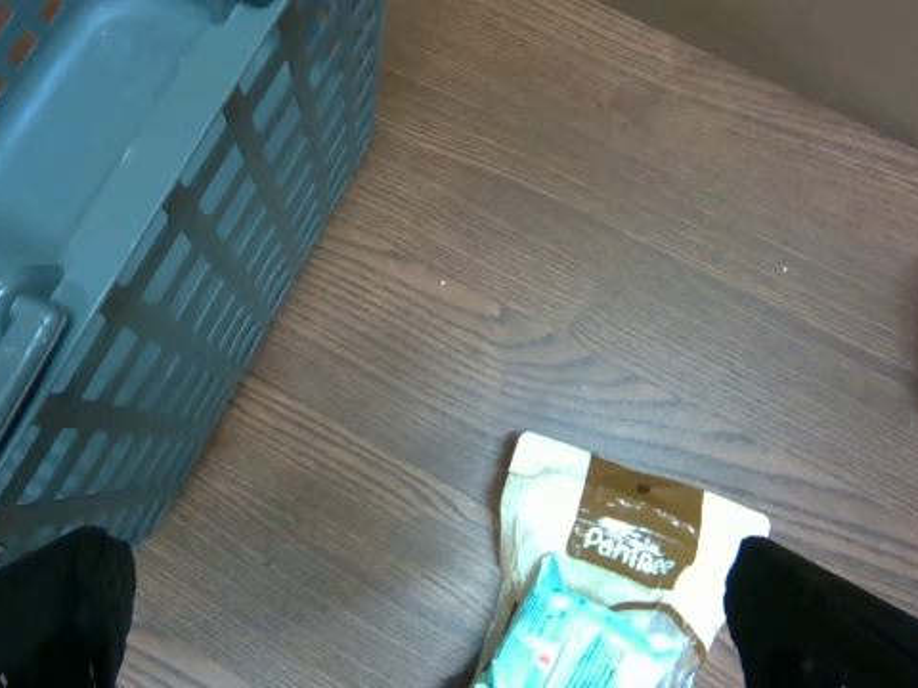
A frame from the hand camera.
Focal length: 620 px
lateral move to align with the beige snack pouch (cm; use signs: + is right): 11
left or right from the jaws to the grey plastic basket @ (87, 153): left
the grey plastic basket forward offset from the fingertips along the tool axis (cm): 37
